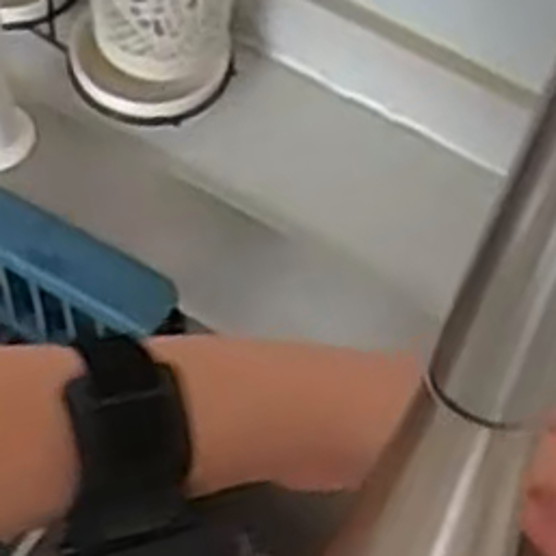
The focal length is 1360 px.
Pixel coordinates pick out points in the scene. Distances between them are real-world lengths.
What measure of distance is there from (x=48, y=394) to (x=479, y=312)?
0.565ft

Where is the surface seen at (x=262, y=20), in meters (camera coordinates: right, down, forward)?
(-0.008, -0.139, 0.746)

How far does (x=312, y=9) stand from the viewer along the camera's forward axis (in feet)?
2.39

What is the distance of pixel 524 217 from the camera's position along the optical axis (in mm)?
264

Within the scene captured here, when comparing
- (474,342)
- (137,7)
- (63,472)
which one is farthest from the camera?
(137,7)

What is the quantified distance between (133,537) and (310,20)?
389 mm

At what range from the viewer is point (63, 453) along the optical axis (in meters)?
0.41

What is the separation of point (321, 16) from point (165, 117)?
99 millimetres

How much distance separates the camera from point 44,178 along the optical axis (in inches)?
29.56

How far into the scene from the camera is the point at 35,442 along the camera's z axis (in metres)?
0.40

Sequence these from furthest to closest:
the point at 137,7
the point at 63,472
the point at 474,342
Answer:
the point at 137,7
the point at 63,472
the point at 474,342

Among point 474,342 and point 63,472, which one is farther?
point 63,472

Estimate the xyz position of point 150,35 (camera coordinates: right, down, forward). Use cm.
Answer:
(-6.4, -12.1, 68.7)

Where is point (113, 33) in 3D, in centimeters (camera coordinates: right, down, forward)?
(-8.3, -12.3, 69.5)

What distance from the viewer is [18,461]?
404 millimetres

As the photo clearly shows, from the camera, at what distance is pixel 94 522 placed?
41.4 cm

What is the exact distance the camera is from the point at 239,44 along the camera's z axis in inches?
30.01

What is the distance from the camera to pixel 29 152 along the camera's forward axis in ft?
2.40

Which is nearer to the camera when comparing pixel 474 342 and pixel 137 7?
pixel 474 342

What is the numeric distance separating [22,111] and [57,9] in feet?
0.20

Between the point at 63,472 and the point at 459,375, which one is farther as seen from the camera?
the point at 63,472

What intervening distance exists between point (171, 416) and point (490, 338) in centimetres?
15.8
